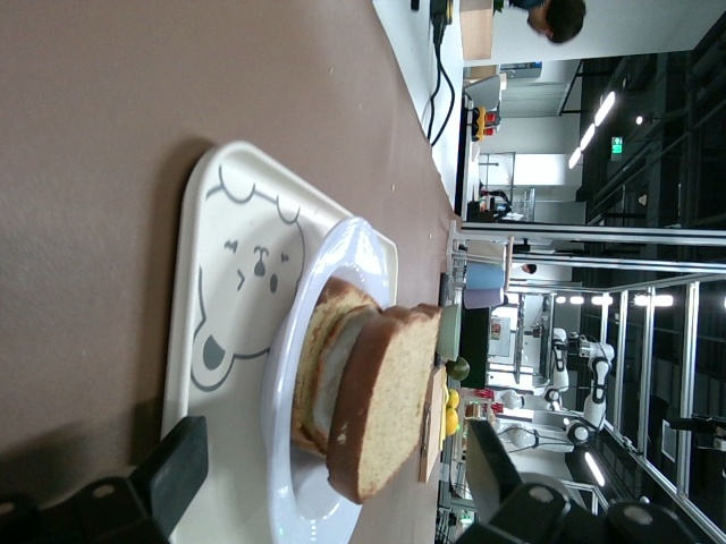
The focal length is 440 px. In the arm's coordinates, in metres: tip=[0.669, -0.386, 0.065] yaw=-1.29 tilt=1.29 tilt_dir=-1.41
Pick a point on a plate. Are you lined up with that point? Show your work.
Plate: at (319, 515)
Where the gripper would land, going straight down: (182, 419)
Gap right in the image: about 0.090 m
Gap up in the image: about -0.115 m
Image right, in the arm's axes = (cos(yaw), sin(yaw)) = (cos(-1.29), sin(-1.29)) = (0.277, -0.961)
Image up, in the arm's axes = (-sin(yaw), cos(yaw)) = (0.961, 0.277)
Move = gap right * image right + gap up * image up = 0.090 * (0.277, -0.961) + (-0.115) * (0.961, 0.277) = (-0.086, -0.118) m
New position = tip + move = (0.669, -0.386) + (-0.086, -0.118) = (0.583, -0.504) m
Distance to move = sqrt((-0.086)^2 + (-0.118)^2) = 0.146 m
Lined up (within 0.02 m)? 0.146 >= 0.02, so no
